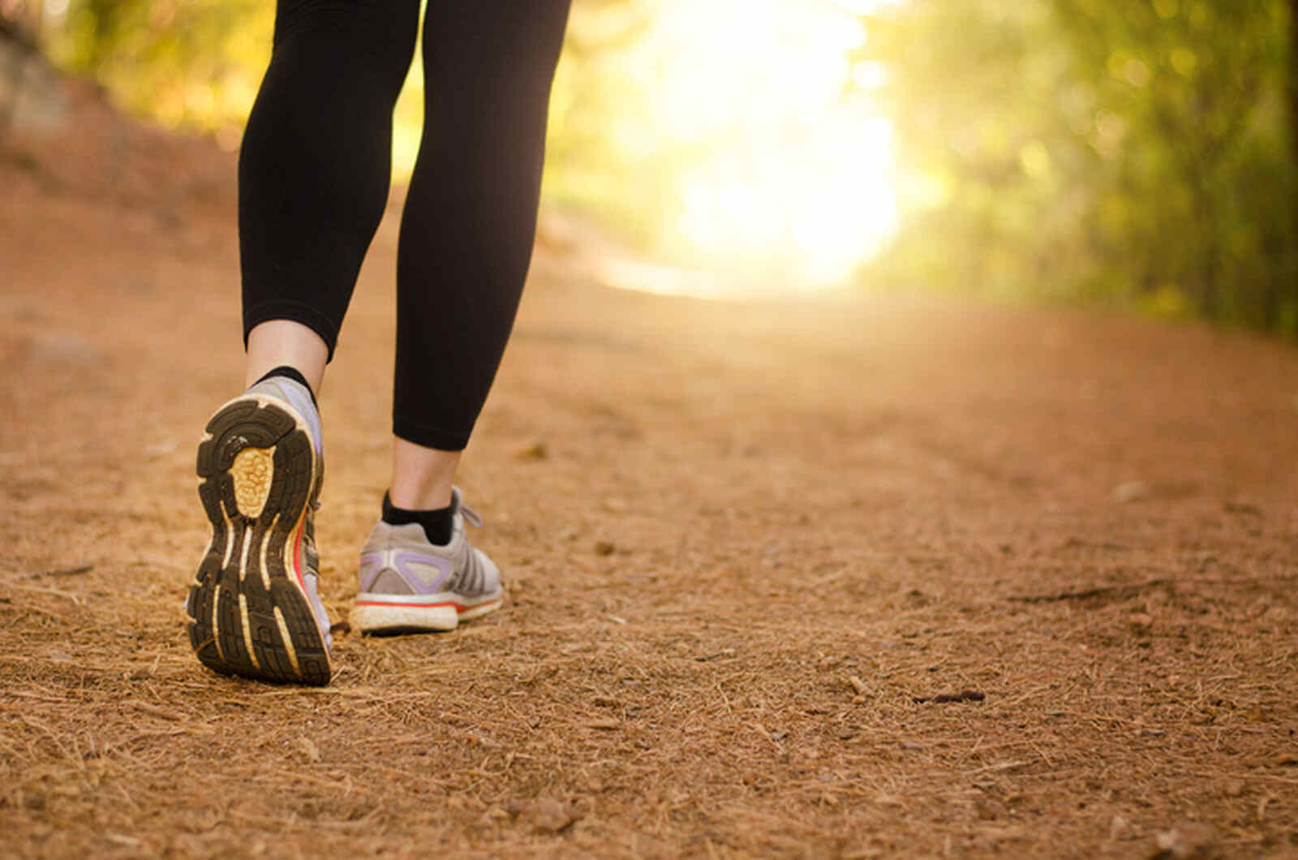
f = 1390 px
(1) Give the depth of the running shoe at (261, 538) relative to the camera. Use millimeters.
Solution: 995 mm
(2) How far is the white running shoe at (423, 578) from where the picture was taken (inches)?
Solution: 45.0 in
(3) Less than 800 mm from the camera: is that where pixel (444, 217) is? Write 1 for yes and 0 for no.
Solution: 0
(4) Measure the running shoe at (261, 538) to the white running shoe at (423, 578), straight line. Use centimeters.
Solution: 18.0 cm
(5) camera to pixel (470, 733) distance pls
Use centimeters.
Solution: 96.9 cm
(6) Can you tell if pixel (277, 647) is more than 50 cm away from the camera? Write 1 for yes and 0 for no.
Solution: 1
